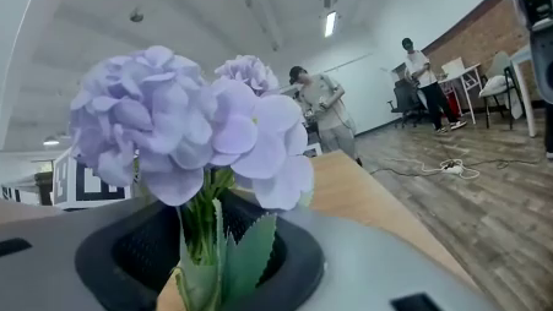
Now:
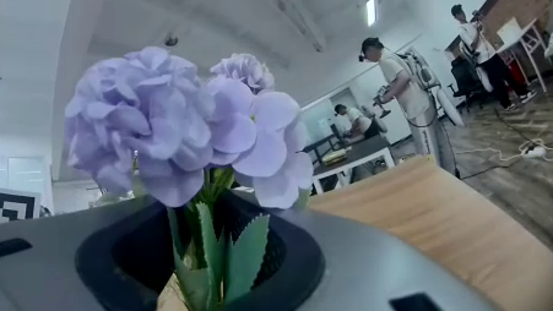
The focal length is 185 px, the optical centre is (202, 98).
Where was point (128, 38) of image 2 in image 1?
[92, 8]
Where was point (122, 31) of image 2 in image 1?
out of view
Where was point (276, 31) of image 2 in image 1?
[239, 25]
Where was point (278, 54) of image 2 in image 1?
[238, 47]
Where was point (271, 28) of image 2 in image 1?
[235, 22]
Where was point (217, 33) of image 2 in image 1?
[183, 17]
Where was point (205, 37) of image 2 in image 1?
[170, 19]
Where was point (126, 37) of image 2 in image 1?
[91, 6]
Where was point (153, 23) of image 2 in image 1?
out of view
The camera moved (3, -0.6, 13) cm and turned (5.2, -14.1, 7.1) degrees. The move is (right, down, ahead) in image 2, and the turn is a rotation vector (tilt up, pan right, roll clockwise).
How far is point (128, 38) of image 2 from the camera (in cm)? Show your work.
Same point in image 1: (92, 8)
Lens distortion: too large to triangulate
Depth ≈ 313.8 cm
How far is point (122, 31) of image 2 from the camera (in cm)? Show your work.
Same point in image 1: out of view, so can't triangulate
Depth ≈ 295.1 cm
